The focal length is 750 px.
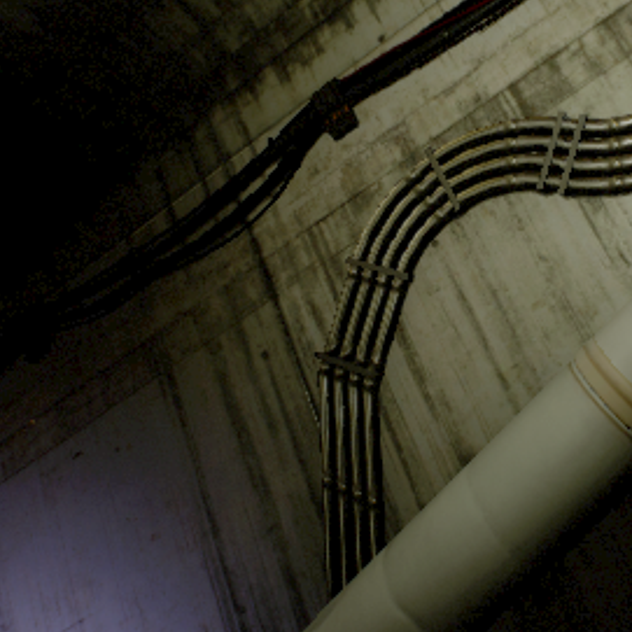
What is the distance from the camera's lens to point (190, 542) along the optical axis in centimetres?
522

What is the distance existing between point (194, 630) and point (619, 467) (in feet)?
11.1

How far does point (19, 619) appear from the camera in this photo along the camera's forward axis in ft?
19.8

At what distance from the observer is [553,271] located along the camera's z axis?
393 cm

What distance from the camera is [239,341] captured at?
5.19 m

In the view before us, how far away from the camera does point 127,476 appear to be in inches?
221

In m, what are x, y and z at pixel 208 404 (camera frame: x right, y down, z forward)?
(-0.64, 0.55, 5.28)

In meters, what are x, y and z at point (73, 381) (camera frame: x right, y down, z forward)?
(-1.68, 0.42, 6.06)

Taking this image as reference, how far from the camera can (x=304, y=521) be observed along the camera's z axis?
186 inches

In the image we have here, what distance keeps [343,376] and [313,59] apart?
2.19 metres

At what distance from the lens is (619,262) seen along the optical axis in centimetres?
372

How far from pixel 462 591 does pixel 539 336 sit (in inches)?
62.2

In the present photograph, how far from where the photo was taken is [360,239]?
15.2 feet

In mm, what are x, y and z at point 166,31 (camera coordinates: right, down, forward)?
(-1048, -2122, 5658)

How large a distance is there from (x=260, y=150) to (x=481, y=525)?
10.9 ft

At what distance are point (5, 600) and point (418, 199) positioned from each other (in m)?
4.18

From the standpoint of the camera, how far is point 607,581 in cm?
362
